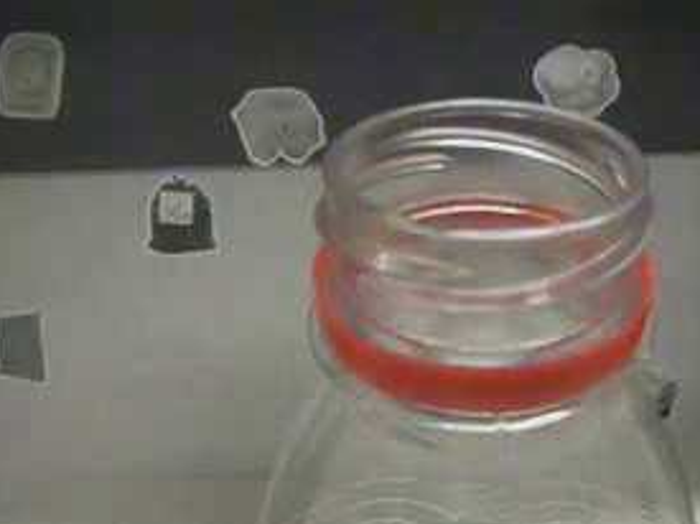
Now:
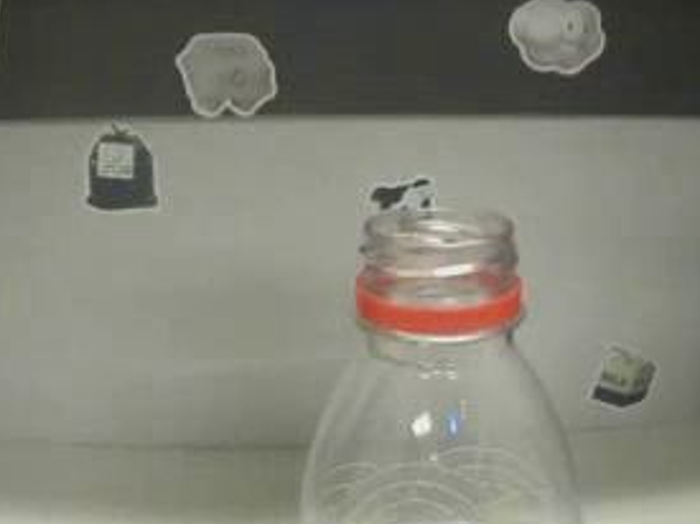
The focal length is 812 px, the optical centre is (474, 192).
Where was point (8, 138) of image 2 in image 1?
[72, 187]
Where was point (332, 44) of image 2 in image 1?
[371, 96]
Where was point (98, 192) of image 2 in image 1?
[159, 236]
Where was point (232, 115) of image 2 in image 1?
[285, 164]
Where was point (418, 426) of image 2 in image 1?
moved
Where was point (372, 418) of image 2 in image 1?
moved
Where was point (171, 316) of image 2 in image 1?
[229, 350]
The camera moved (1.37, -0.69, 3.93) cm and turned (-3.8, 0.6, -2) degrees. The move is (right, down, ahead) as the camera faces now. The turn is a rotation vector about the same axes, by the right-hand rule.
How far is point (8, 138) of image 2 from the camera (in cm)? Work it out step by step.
In image 1: (72, 187)
Lens distortion: too large to triangulate
Depth ≈ 36.8 cm
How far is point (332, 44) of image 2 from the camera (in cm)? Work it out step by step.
In image 1: (371, 96)
Lens distortion: too large to triangulate
Depth ≈ 38.8 cm
